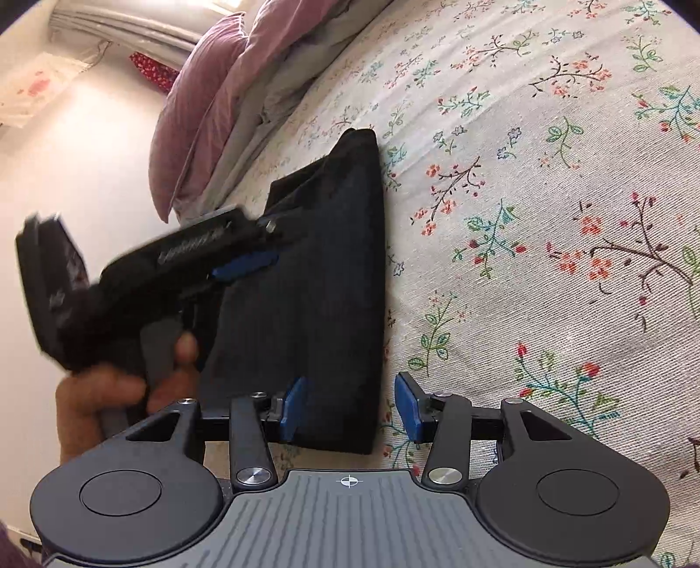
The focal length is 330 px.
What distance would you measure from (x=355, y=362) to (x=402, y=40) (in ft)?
1.230

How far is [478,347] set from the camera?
0.447 feet

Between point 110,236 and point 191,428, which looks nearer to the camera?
point 191,428

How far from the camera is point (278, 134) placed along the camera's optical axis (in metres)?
0.589

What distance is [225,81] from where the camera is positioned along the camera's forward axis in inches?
21.89

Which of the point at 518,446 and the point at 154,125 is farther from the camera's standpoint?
the point at 154,125

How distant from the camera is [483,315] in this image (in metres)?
0.139

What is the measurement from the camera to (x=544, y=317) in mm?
114

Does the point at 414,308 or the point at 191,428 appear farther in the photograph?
the point at 414,308

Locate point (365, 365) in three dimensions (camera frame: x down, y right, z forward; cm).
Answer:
(3.4, 0.7, 17.4)

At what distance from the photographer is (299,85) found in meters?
0.530

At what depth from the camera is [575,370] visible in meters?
0.097

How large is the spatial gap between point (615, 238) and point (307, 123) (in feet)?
1.550

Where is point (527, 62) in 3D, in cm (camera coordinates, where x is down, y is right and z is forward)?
(-15.7, 11.5, 14.6)

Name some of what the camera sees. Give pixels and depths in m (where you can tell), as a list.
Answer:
- floral sheet (546, 174): 0.126 m
- pants (315, 280)

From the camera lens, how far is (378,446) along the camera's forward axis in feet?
0.529

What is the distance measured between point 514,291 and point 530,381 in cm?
4.0

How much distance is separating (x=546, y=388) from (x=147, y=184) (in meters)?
2.045
